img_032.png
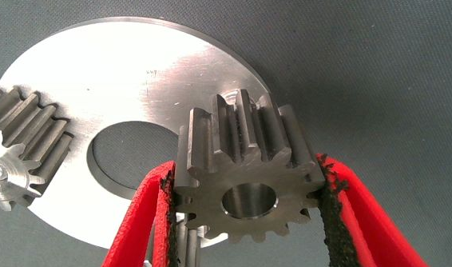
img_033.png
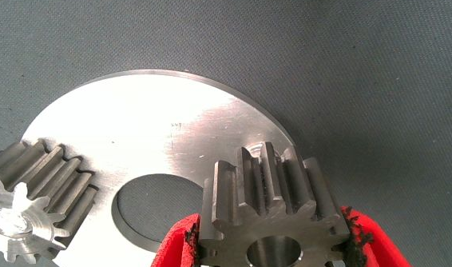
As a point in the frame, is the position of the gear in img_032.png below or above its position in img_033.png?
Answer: Above.
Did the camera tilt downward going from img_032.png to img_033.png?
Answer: No.
